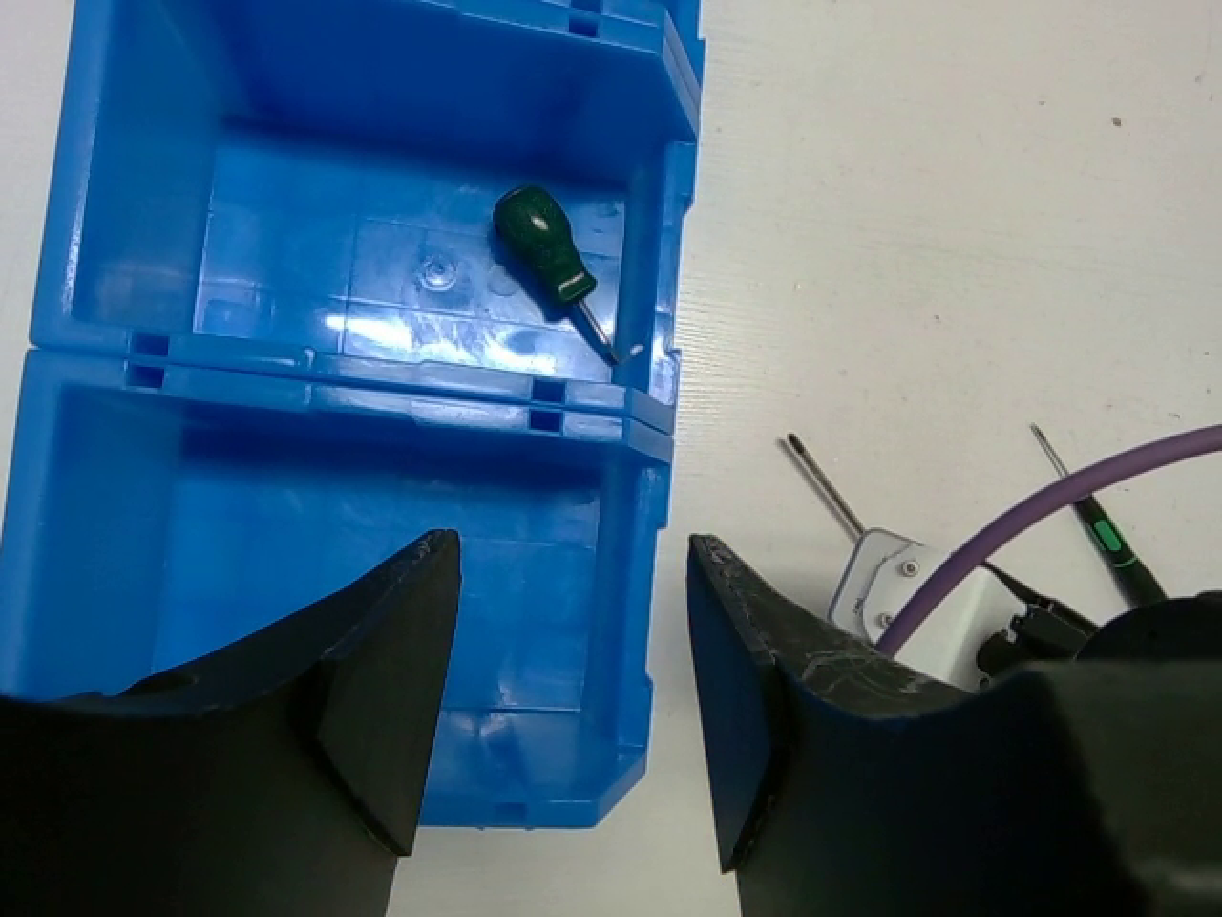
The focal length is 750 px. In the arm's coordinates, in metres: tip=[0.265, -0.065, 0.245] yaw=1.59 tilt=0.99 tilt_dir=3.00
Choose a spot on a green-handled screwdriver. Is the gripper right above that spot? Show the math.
Green-handled screwdriver: pixel (531, 224)
Where the gripper would land: (477, 538)
Error right in the picture ≈ 0.021 m
Error up in the picture ≈ 0.151 m
Picture right, in the arm's axes = (cos(yaw), sin(yaw)) = (cos(1.59), sin(1.59)) = (-0.019, 1.000)
Picture up, in the arm's axes = (-sin(yaw), cos(yaw)) = (-1.000, -0.019)
Move = error right · picture right + error up · picture up = 0.021 · (-0.019, 1.000) + 0.151 · (-1.000, -0.019) = (-0.151, 0.018) m
New position = tip + move = (0.265, -0.065) + (-0.151, 0.018) = (0.114, -0.047) m
Length of the move = √((-0.151)² + 0.018²) = 0.152 m
Lined up (within 0.02 m)? 0.152 ≥ 0.02, so no
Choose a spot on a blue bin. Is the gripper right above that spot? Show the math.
Blue bin: pixel (298, 367)
Where the gripper would land: (477, 538)
Error right in the picture ≈ -0.071 m
Error up in the picture ≈ 0.060 m
Picture right, in the arm's axes = (cos(yaw), sin(yaw)) = (cos(1.59), sin(1.59)) = (-0.019, 1.000)
Picture up, in the arm's axes = (-sin(yaw), cos(yaw)) = (-1.000, -0.019)
Move = error right · picture right + error up · picture up = -0.071 · (-0.019, 1.000) + 0.060 · (-1.000, -0.019) = (-0.059, -0.072) m
New position = tip + move = (0.265, -0.065) + (-0.059, -0.072) = (0.206, -0.137) m
Length of the move = √((-0.059)² + (-0.072)²) = 0.093 m
Lined up (within 0.02 m)? 0.093 ≥ 0.02, so no
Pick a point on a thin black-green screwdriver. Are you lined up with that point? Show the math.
Thin black-green screwdriver: pixel (1138, 587)
Where the gripper would land: (477, 538)
Error right in the picture ≈ 0.389 m
Error up in the picture ≈ -0.028 m
Picture right, in the arm's axes = (cos(yaw), sin(yaw)) = (cos(1.59), sin(1.59)) = (-0.019, 1.000)
Picture up, in the arm's axes = (-sin(yaw), cos(yaw)) = (-1.000, -0.019)
Move = error right · picture right + error up · picture up = 0.389 · (-0.019, 1.000) + (-0.028) · (-1.000, -0.019) = (0.021, 0.390) m
New position = tip + move = (0.265, -0.065) + (0.021, 0.390) = (0.286, 0.325) m
Length of the move = √(0.021² + 0.390²) = 0.391 m
Lined up (within 0.02 m)? 0.391 ≥ 0.02, so no
